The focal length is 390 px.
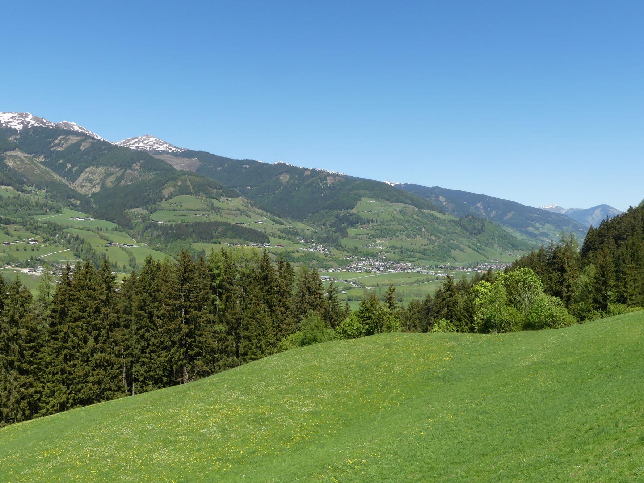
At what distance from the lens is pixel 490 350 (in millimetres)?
54091

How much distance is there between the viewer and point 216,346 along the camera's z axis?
72058 millimetres

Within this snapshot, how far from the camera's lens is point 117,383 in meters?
61.9

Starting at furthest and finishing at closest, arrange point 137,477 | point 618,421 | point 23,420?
point 23,420
point 137,477
point 618,421

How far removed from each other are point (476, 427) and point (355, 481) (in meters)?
11.0

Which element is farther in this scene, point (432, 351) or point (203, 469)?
point (432, 351)

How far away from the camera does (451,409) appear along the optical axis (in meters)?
34.9

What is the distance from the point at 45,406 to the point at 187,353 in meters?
21.6

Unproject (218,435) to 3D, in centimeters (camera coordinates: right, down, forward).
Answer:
(-930, 1748, 3456)

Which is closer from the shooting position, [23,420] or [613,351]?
[613,351]

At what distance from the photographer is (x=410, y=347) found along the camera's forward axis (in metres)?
57.5

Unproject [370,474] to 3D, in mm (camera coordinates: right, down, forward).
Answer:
(3061, 15057, 25129)

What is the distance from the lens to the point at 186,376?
223 feet

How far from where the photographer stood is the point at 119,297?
225 ft

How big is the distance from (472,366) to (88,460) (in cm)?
4115

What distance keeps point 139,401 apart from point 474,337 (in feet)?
162

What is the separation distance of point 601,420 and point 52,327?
223ft

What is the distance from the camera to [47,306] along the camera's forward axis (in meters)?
65.2

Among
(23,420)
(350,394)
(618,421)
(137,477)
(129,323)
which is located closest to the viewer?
(618,421)

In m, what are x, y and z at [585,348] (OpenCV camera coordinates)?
(27.95, 11.55, 42.79)

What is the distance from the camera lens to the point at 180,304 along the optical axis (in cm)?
6832

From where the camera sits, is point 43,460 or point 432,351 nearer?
point 43,460

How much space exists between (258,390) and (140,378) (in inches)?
1205
